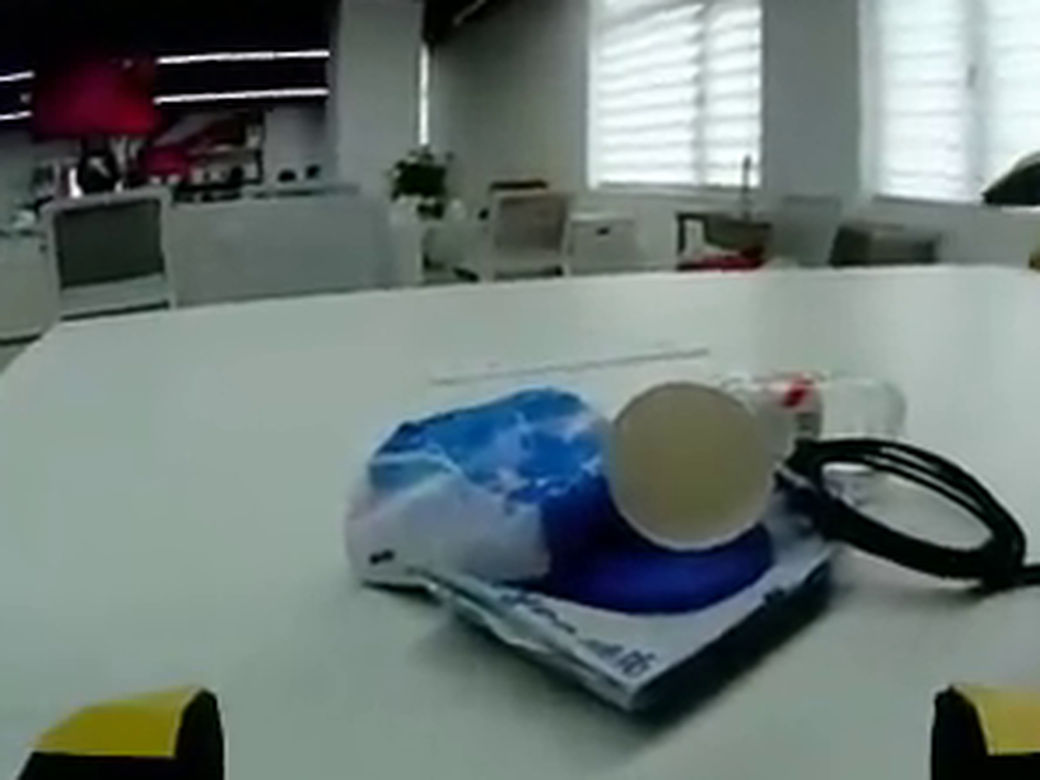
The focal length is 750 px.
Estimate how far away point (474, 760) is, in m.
0.204
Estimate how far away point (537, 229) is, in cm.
352.6
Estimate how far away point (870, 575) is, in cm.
31.7
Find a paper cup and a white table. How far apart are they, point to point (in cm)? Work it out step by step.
Paper cup: at (691, 459), depth ~ 30.7 cm
White table: at (190, 519), depth ~ 35.8 cm
Gap across the image ~ 26.5 cm
Depth gap = 35.8 - 30.7 = 5.1 cm
Straight-line distance = sqrt(gap across the image**2 + depth gap**2) = sqrt(26.5**2 + 5.1**2) = 27.0 cm
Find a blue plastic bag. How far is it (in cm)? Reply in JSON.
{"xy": [481, 484], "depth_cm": 28.1}
